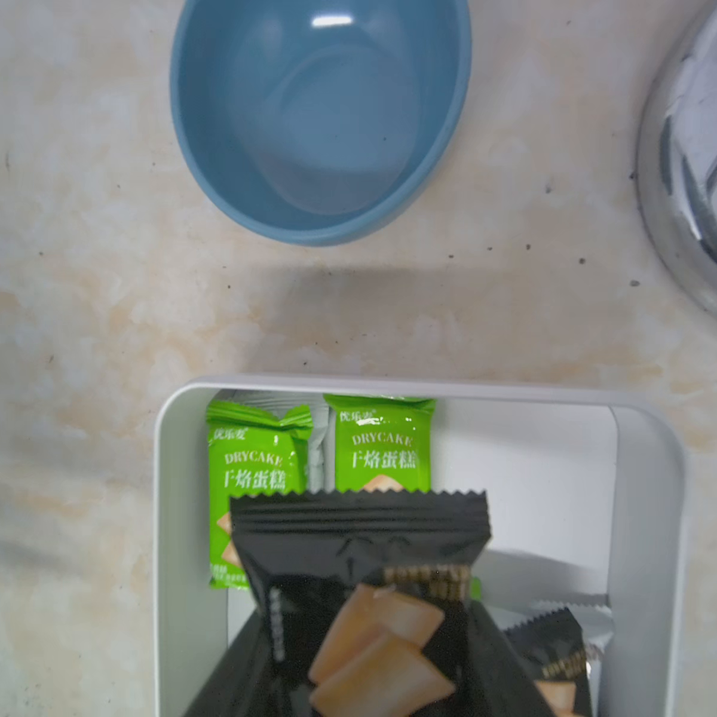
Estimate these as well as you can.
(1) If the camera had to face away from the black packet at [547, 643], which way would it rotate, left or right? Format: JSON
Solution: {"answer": "left"}
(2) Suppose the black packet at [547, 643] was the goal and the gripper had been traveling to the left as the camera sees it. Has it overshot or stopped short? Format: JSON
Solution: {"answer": "overshot"}
